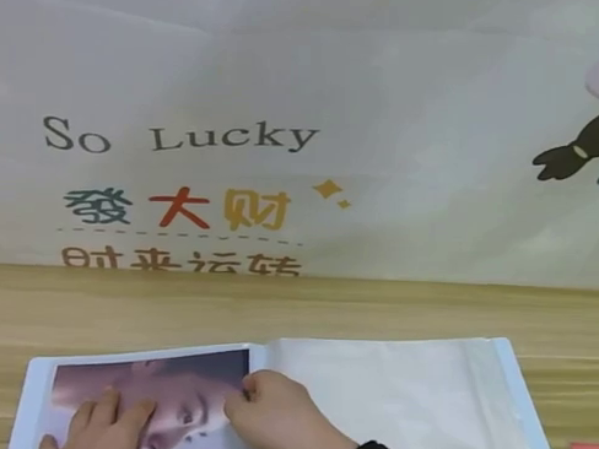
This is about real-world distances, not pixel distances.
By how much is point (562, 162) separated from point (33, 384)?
0.513 m

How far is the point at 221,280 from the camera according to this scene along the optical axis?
686mm

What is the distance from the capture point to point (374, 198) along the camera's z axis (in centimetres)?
58.5

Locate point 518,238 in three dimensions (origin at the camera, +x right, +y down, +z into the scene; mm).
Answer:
(220, 16, 627)

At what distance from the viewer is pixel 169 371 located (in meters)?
0.585

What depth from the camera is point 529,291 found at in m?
0.695

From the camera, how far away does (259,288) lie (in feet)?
2.242

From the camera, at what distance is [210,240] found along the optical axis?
641 millimetres

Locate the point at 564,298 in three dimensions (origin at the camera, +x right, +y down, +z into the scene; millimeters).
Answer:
(296, 92, 693)

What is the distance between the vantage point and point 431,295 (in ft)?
2.251

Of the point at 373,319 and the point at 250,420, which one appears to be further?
the point at 373,319

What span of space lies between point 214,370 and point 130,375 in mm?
78

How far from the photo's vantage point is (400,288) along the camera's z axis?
2.268 ft

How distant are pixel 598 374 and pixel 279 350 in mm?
324

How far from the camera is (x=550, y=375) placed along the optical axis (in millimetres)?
619

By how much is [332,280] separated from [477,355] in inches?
7.04

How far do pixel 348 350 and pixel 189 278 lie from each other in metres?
0.197

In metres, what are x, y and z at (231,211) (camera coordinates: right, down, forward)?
(-0.063, -0.013, 0.599)

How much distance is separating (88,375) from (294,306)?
211 mm
